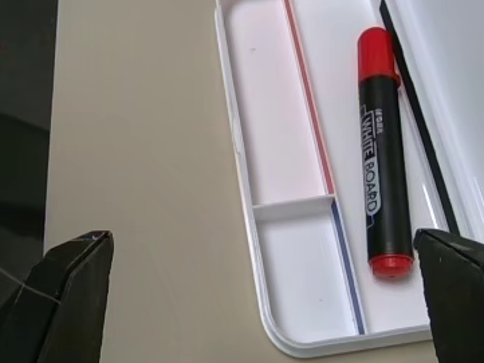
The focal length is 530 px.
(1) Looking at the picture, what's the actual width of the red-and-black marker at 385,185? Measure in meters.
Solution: 0.017 m
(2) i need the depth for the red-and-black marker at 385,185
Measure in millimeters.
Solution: 223 mm
